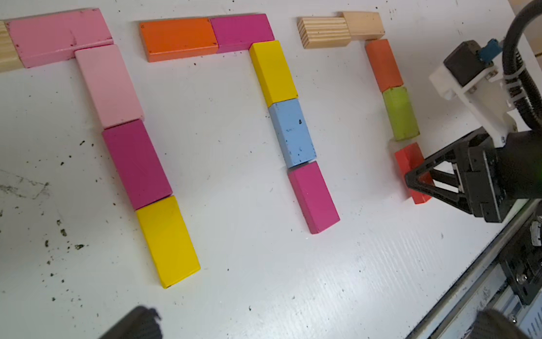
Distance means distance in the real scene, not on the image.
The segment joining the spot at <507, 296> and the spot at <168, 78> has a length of 0.460 m.
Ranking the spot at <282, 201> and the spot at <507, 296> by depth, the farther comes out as the spot at <507, 296>.
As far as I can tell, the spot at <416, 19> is 0.433 m from the camera.
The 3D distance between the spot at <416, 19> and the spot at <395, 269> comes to 0.327 m.
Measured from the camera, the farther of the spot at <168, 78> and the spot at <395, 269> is the spot at <395, 269>.
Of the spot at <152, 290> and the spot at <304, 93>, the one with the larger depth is the spot at <304, 93>.
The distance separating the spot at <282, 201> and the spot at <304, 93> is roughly 0.112 m.
